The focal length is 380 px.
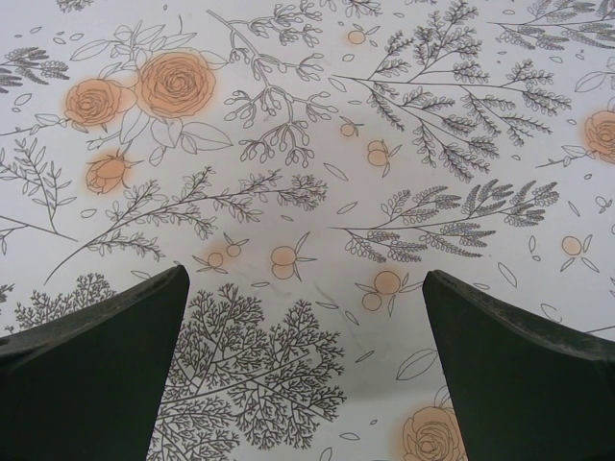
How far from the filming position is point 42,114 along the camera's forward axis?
0.184 meters

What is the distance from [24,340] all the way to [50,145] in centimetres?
13.8

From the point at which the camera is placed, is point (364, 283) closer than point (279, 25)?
Yes

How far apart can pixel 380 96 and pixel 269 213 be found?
83mm

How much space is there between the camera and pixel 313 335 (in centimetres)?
16.3

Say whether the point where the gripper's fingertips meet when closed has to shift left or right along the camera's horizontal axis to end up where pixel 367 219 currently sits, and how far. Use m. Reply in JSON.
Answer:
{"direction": "right", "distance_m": 0.029}

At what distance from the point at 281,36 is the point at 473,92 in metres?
0.105

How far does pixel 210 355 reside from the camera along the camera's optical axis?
6.27 inches

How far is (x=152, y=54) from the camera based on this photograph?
194 millimetres

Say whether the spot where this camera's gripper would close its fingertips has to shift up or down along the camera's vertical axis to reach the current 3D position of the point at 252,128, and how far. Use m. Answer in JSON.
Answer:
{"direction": "up", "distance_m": 0.069}

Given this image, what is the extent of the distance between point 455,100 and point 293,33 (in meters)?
0.092

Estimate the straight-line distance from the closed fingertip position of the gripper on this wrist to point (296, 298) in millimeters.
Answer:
21

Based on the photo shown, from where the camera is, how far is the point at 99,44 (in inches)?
7.65

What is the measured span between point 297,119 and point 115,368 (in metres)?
0.136

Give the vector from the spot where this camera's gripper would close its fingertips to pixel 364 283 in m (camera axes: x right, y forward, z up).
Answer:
(0.026, 0.019, -0.005)

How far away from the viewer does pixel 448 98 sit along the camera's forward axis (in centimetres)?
19.3

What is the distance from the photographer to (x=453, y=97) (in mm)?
193

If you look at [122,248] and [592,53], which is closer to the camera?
[122,248]

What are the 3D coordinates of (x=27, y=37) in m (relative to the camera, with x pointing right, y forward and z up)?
(-0.146, 0.194, 0.099)

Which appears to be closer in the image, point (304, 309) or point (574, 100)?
point (304, 309)

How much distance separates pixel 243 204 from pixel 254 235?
0.016 m

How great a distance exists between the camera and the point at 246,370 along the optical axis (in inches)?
6.23

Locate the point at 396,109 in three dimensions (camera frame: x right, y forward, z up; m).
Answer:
(0.044, 0.190, 0.061)

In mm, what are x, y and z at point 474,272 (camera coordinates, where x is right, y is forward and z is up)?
(75, 171, -20)

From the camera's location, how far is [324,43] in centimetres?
19.9
